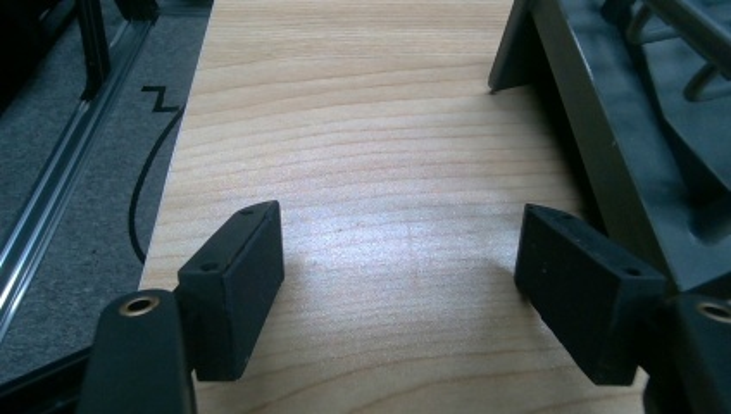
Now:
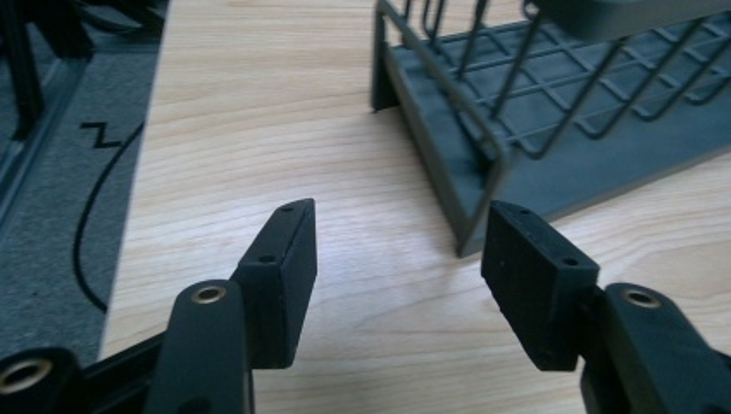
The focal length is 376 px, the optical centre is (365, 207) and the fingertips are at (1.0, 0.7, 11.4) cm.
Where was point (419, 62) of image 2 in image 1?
[595, 18]
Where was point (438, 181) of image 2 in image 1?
[604, 199]
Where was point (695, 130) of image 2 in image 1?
out of view
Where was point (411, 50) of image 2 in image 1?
[584, 1]
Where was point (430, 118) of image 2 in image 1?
[607, 105]
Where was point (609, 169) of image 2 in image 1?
out of view
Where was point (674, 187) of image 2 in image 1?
out of view
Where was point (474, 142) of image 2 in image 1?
[688, 159]
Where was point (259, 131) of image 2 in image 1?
[334, 112]
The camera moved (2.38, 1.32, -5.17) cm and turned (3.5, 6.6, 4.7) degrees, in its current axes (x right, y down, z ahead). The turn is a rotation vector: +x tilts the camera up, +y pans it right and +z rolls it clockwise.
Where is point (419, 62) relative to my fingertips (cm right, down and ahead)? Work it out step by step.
Same point in image 1: (595, 18)
Lens distortion: small
Without the rotation = (595, 18) rotated by (-3.5, -6.6, -4.7) degrees = (520, 41)
Disparity in x = 520 - 419 = 101 px
Pixels from centre = 520 - 365 = 155 px
Depth = (focal length · move right - pixels from centre · move ahead) / disparity = (376 · 2.38 - 155 · (-5.17)) / 101 = (894.88 - (-801.35)) / 101 = 1696.23 / 101 = 16.8 cm
Right of the camera = (x - centre x) · depth / focal length = (419 - 365) · 16.8 / 376 = 2.4 cm
Down from the camera = (y - centre y) · depth / focal length = (62 - 207) · 16.8 / 376 = -6.5 cm
From the fingertips = (right, down, depth) - fingertips = (2.4, -6.5, 16.8) - (1.0, 0.7, 11.4) = (1.4, -7.2, 5.4) cm
Between the fingers? no
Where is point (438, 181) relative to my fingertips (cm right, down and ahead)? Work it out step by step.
Same point in image 1: (604, 199)
Lens distortion: small
Without the rotation = (604, 199) rotated by (-3.5, -6.6, -4.7) degrees = (547, 205)
Disparity in x = 547 - 438 = 109 px
Pixels from centre = 547 - 365 = 182 px
Depth = (focal length · move right - pixels from centre · move ahead) / disparity = (376 · 2.38 - 182 · (-5.17)) / 109 = (894.88 - (-940.94)) / 109 = 1835.82 / 109 = 16.8 cm
Right of the camera = (x - centre x) · depth / focal length = (438 - 365) · 16.8 / 376 = 3.3 cm
Down from the camera = (y - centre y) · depth / focal length = (181 - 207) · 16.8 / 376 = -1.2 cm
From the fingertips = (right, down, depth) - fingertips = (3.3, -1.2, 16.8) - (1.0, 0.7, 11.4) = (2.3, -1.9, 5.4) cm
Between the fingers? no
